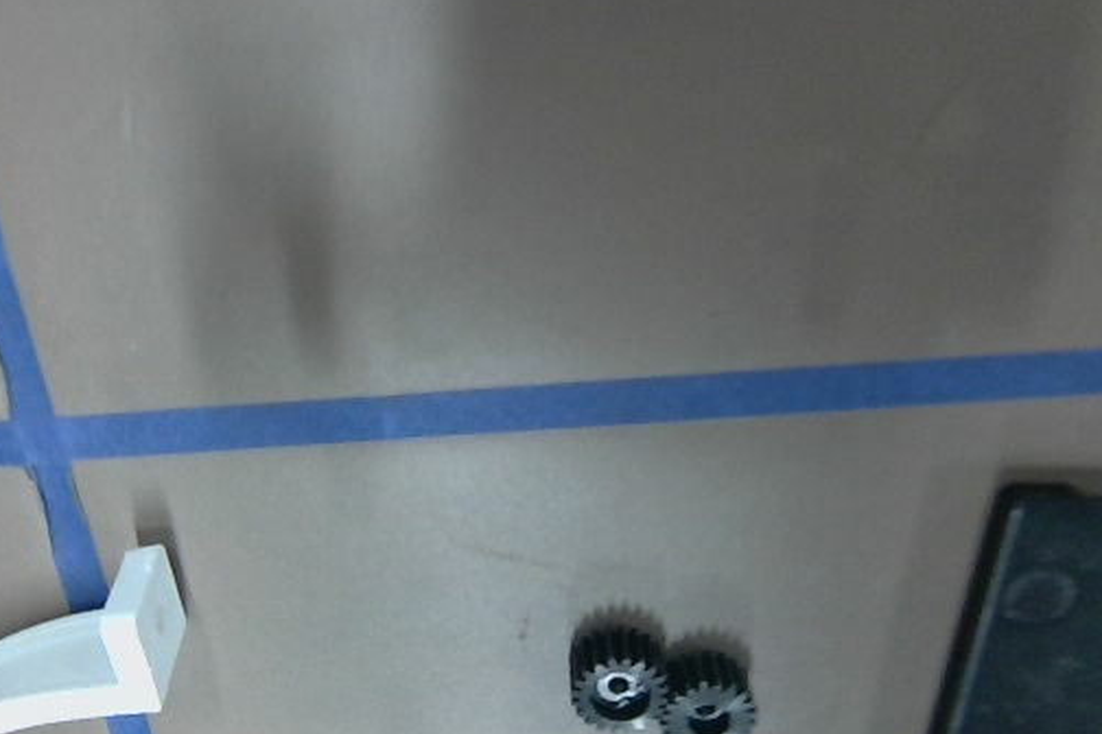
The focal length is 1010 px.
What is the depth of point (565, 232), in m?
0.18
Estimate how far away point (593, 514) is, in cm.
21.2
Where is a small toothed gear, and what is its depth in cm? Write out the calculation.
Location: (709, 713)
Opposite edges: (667, 702), (753, 702)
Apparent size = 753 - 667 = 86 px
Actual size ~ 1.9 cm
Depth = focal length * actual size / apparent size = 1010 * 1.9 / 86 = 22.3 cm
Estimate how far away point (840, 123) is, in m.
0.17
